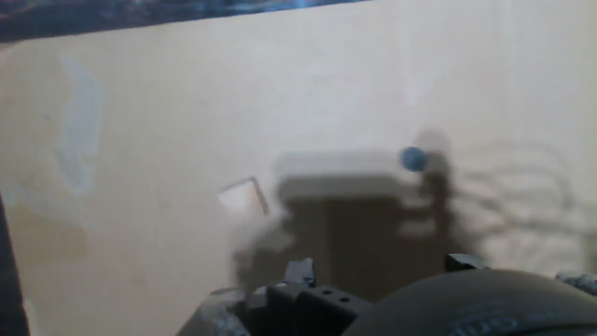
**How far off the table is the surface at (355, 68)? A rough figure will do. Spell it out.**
zero millimetres

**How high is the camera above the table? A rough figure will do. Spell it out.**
three hundred fifty-eight millimetres

